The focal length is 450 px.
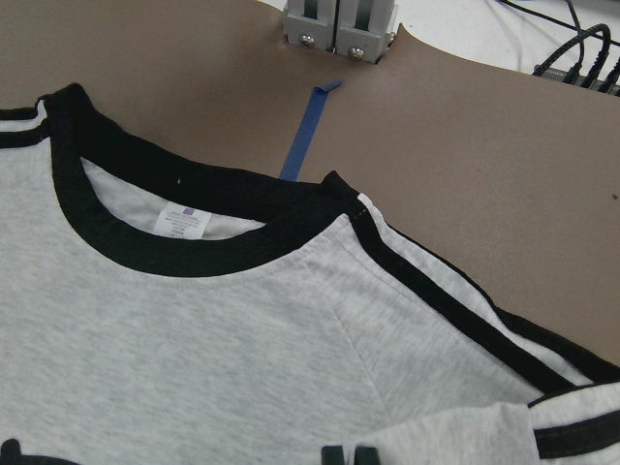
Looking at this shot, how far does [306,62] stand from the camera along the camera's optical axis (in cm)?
29.4

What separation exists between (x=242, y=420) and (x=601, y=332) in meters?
0.18

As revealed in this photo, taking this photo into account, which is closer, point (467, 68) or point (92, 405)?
point (92, 405)

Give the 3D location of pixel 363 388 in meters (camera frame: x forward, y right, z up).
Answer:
(0.211, 0.025, -0.075)

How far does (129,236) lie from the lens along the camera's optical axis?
238 mm

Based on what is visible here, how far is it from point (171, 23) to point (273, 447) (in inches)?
10.69

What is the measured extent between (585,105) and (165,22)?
0.932 feet

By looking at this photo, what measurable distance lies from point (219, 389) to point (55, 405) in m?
0.07

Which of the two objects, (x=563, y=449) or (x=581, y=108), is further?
(x=581, y=108)

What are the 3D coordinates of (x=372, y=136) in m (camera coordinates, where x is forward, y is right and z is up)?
(0.273, 0.037, 0.058)

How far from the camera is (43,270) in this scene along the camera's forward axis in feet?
0.75

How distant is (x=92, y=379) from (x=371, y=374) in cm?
13.1

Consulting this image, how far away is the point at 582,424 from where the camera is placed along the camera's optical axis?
18.5 centimetres

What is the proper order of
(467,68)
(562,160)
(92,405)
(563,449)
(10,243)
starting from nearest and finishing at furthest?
(563,449) < (92,405) < (10,243) < (562,160) < (467,68)

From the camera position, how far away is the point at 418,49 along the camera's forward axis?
0.988 ft

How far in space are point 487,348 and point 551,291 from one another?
0.174 feet

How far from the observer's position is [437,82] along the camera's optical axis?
0.29 metres

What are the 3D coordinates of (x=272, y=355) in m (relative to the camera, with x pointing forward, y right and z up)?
(0.217, -0.019, -0.060)

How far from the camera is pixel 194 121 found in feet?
0.90

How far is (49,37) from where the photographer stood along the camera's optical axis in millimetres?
296

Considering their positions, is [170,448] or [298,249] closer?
[170,448]

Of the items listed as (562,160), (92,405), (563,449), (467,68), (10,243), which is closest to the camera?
(563,449)

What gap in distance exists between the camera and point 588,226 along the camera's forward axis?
254 mm
